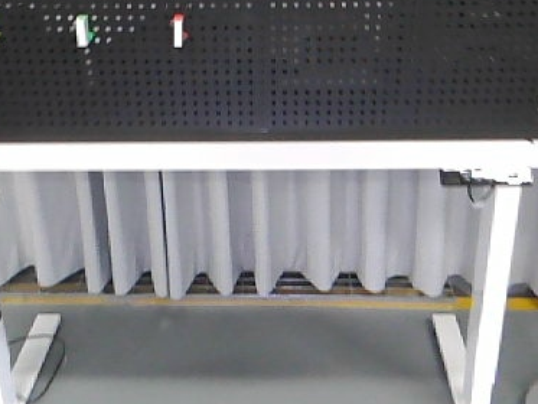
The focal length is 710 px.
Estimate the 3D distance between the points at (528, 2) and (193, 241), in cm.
127.7
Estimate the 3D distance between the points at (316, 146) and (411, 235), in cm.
103.1
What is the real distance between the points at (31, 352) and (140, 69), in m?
1.157
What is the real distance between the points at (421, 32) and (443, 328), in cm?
116.1
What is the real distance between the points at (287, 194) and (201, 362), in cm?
49.7
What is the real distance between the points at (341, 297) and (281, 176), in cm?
41.5
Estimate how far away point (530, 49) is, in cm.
96.9
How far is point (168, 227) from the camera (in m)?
1.874
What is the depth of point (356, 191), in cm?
193.2
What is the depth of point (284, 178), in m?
1.932
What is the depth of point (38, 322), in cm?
193.0
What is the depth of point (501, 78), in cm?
99.2
